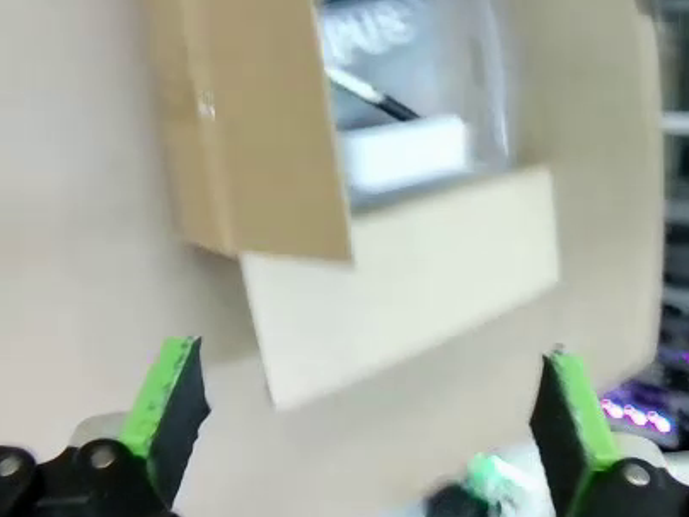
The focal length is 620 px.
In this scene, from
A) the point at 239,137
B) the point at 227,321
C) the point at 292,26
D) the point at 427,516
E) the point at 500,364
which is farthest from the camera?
the point at 427,516

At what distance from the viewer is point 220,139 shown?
39.4cm

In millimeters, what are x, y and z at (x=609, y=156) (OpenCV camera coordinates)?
(392, -145, 848)

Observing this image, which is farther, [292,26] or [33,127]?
[33,127]

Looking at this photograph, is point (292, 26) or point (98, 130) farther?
point (98, 130)

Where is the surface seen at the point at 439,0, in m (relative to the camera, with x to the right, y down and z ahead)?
(0.095, -0.251, 0.566)

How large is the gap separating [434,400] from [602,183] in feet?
1.342

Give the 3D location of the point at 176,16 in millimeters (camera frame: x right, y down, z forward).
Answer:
(-122, -175, 415)

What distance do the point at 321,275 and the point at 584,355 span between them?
57.8 cm

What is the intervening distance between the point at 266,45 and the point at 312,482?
459 millimetres

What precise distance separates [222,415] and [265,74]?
33.6 centimetres

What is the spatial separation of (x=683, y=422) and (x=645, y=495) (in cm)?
260.9

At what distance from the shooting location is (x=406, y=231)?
510 mm

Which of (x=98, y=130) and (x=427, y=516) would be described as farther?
(x=427, y=516)

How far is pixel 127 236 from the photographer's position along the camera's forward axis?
18.96 inches

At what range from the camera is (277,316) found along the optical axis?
1.452 ft

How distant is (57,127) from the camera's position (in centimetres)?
43.6

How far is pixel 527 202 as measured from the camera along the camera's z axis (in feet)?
1.925

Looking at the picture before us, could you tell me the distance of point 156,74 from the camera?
18.67 inches

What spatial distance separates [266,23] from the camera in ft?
1.076

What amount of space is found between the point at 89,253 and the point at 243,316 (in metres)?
0.152

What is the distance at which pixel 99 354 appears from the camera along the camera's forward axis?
1.575 feet

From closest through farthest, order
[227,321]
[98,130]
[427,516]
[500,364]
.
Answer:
[98,130]
[227,321]
[500,364]
[427,516]
